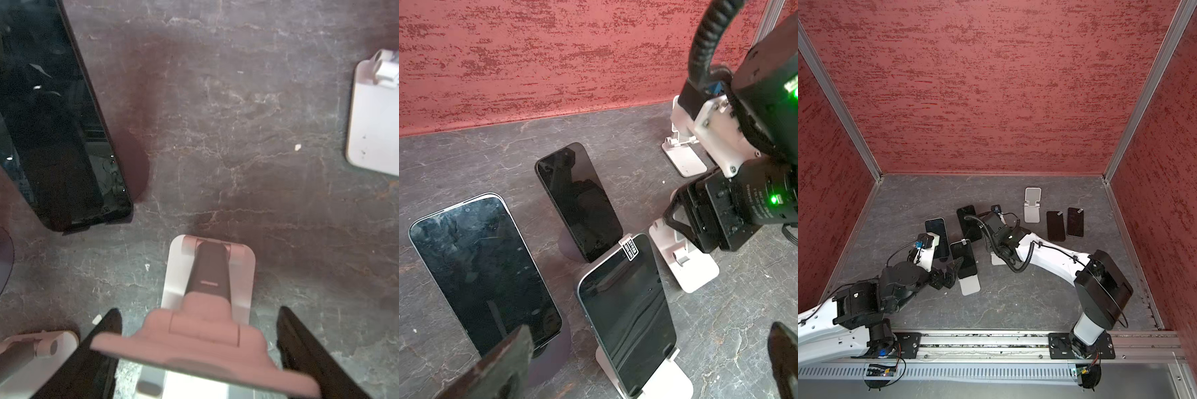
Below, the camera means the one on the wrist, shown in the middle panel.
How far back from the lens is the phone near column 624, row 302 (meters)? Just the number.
0.198

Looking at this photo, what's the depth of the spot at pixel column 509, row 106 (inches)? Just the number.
24.3

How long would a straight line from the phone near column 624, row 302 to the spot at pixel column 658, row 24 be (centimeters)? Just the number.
61.7

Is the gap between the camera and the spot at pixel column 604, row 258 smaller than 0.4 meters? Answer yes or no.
yes

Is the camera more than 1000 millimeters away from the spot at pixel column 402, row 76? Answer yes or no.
no

